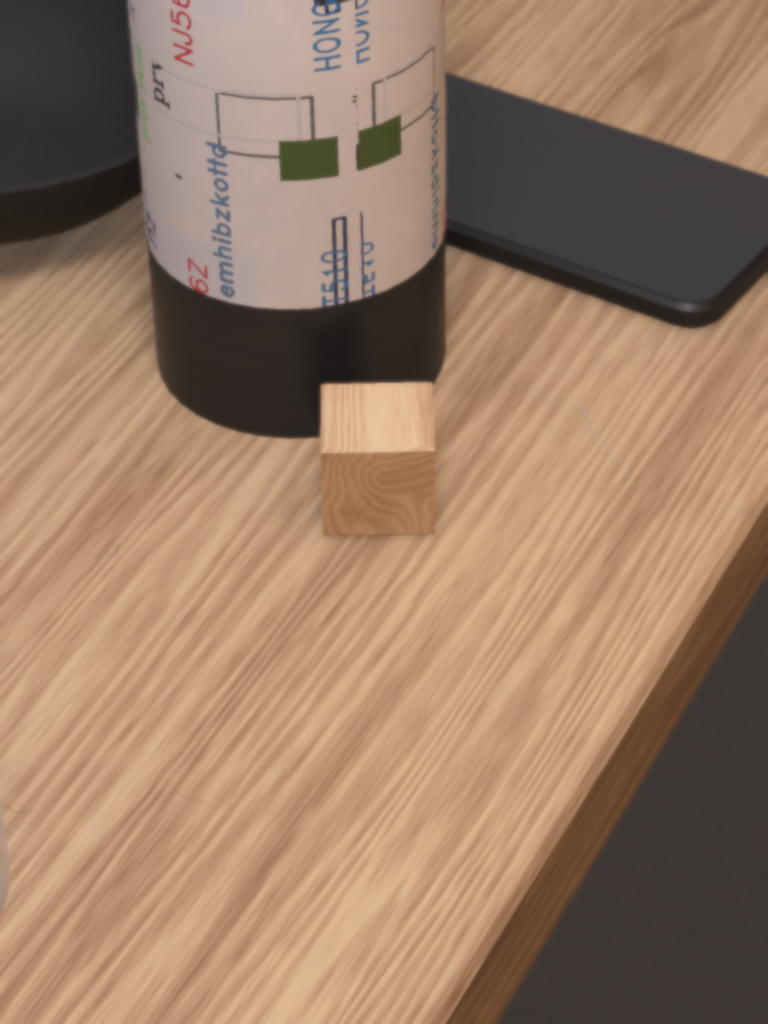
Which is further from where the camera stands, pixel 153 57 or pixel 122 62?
pixel 122 62

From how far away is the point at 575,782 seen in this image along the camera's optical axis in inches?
25.61

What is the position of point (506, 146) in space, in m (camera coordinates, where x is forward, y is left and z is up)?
(0.840, -0.035, 0.104)

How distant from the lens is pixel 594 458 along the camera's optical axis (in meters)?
0.740

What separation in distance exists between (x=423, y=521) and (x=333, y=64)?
0.112 meters

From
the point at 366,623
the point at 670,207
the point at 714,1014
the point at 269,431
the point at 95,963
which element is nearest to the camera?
the point at 95,963

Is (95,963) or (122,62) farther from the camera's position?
(122,62)

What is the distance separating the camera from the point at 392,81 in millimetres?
694

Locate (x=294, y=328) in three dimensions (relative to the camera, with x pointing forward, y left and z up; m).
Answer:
(0.727, 0.022, 0.045)

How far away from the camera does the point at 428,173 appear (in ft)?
2.372

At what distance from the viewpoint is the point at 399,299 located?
73.5 cm

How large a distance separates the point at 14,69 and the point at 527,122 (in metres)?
0.153

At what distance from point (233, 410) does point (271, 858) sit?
152 millimetres

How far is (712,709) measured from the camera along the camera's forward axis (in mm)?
1972

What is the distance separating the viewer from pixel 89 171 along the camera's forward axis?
2.549 ft

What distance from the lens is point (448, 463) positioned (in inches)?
29.13

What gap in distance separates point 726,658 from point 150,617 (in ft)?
4.423

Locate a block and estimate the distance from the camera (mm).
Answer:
[377, 459], 702 mm
